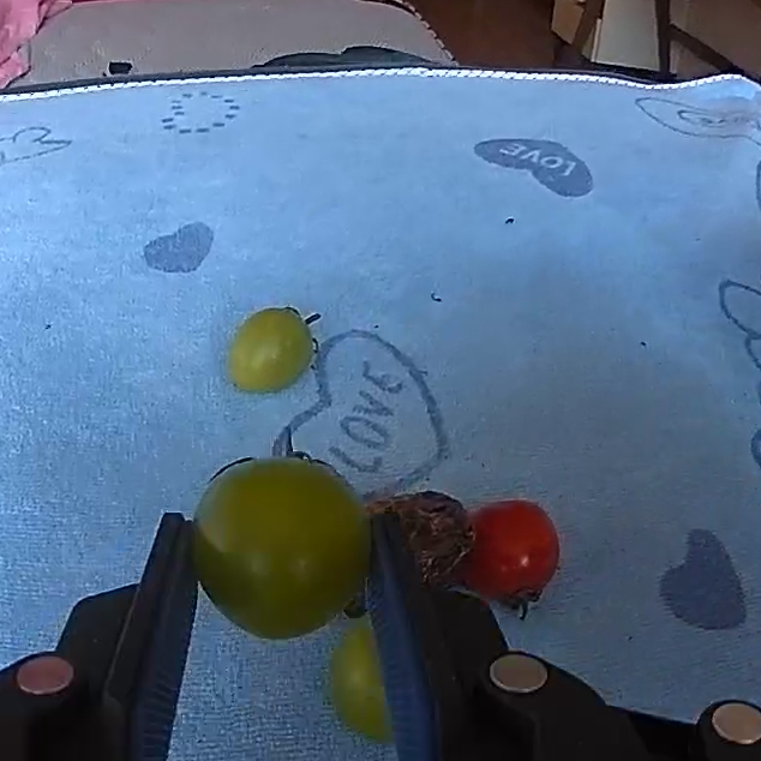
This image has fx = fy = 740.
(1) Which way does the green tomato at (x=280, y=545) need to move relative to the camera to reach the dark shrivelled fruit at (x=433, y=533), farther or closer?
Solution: farther
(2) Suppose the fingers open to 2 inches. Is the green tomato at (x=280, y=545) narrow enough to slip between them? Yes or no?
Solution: yes
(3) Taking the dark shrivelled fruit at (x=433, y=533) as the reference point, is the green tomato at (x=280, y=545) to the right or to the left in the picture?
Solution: left
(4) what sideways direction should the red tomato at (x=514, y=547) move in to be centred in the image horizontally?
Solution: left
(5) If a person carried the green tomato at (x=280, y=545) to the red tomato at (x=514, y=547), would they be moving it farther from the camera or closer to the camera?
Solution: farther
